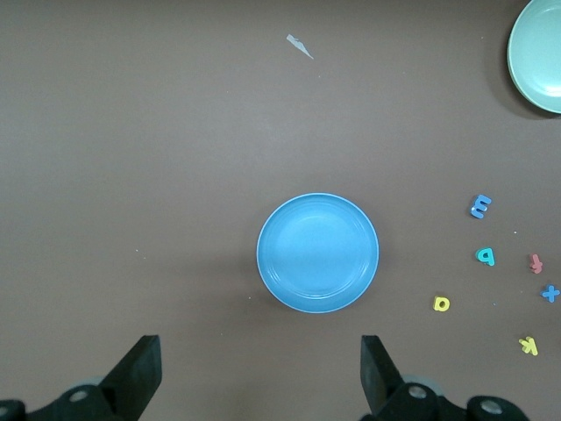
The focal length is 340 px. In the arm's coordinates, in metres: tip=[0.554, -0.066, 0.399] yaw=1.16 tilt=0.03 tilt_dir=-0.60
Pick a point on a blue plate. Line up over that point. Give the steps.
Blue plate: at (318, 240)
Where the gripper would land: (278, 223)
Gap right in the image ≈ 0.066 m
Gap up in the image ≈ -0.030 m
Image right, in the arm's axes = (cos(yaw), sin(yaw)) = (cos(1.16), sin(1.16)) = (0.399, 0.917)
Image up, in the arm's axes = (-sin(yaw), cos(yaw)) = (-0.917, 0.399)
Move = gap right × image right + gap up × image up = 0.066 × (0.399, 0.917) + (-0.030) × (-0.917, 0.399) = (0.054, 0.049) m
Goal = tip + move = (0.554, -0.066) + (0.054, 0.049) = (0.608, -0.017) m
Distance to move = √(0.054² + 0.049²) = 0.073 m
Already lined up (within 0.02 m)? 0.073 ≥ 0.02, so no
